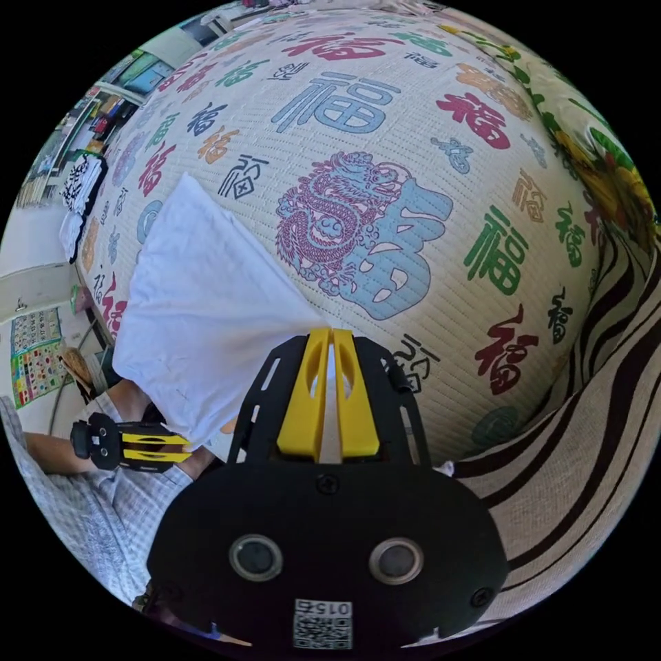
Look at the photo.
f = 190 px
Give me the range from the camera to the spot at pixel [217, 197]. Report lengths in cm. Roughly is fine. Spell it out.
nineteen centimetres

What is the distance between the camera and the spot at pixel [163, 264] (cm)? Roughly is fine. Spell it out.
twenty-two centimetres

Depth reading at the spot at pixel [169, 340] (cm)? Roughly is fine. Spell it out.
twenty-five centimetres

Please report the distance between the lens and the spot at pixel [263, 212]. Report lengths in cm. Roughly is fine. Spell it out.
nineteen centimetres

